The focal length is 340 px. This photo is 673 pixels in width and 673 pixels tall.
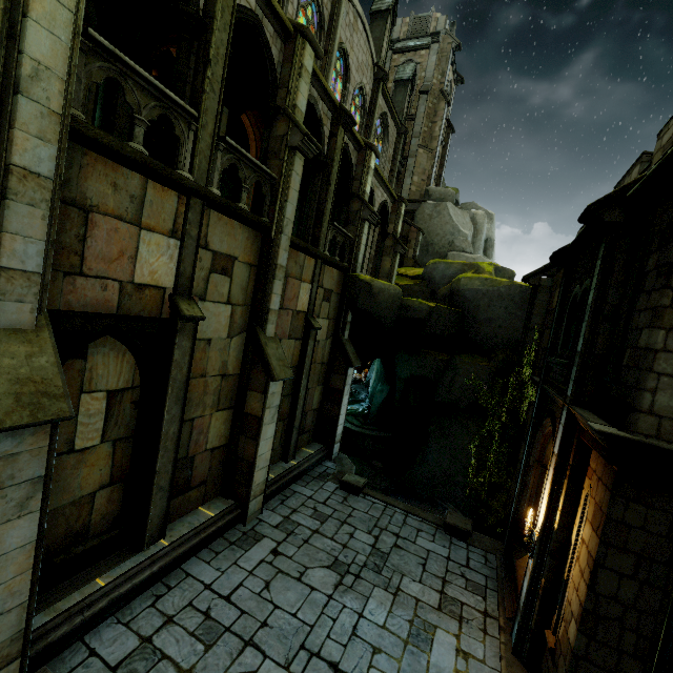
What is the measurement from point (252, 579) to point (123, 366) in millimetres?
5824

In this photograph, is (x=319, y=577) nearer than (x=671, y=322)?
No

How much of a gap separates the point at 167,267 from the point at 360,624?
879 cm

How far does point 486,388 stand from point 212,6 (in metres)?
16.5

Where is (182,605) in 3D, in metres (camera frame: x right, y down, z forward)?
(-3.24, 5.65, 7.07)

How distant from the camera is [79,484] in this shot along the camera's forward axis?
6.36m

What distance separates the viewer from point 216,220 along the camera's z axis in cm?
810

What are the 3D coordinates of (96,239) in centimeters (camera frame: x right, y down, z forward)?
(-416, -168, 582)

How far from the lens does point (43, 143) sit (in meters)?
4.55

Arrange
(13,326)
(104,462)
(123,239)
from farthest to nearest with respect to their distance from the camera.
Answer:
(104,462) > (123,239) > (13,326)

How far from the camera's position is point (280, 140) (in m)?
9.61

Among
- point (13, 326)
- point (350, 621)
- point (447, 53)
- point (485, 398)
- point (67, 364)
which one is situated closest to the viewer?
point (13, 326)

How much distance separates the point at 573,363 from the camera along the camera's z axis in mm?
7312

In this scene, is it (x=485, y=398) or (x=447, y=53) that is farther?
(x=447, y=53)

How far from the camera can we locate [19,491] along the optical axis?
461cm

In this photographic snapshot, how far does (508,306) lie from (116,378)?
17.0 meters

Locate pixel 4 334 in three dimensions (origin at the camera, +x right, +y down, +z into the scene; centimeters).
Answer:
(-446, -2, 452)

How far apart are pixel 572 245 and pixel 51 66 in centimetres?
1180

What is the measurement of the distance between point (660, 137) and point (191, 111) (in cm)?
1252

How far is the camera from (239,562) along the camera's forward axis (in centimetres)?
849

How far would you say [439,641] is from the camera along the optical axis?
7.29 meters

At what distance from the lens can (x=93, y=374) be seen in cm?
620

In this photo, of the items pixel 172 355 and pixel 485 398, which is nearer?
pixel 172 355
